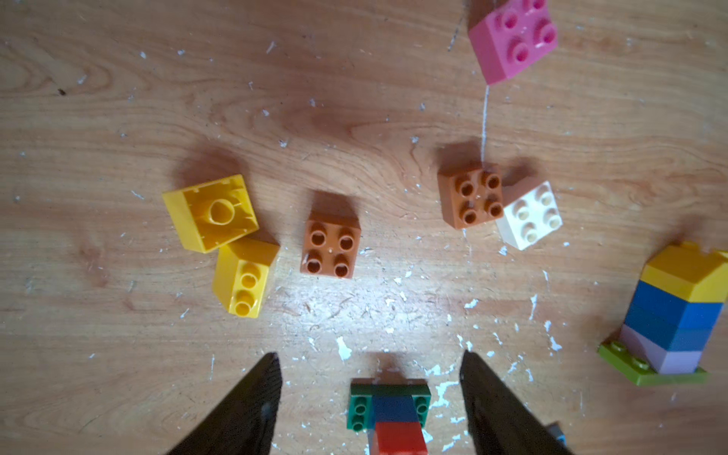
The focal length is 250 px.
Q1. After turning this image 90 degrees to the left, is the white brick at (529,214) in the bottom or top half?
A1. Top.

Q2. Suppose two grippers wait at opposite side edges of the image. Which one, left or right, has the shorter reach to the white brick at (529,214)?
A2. Right.

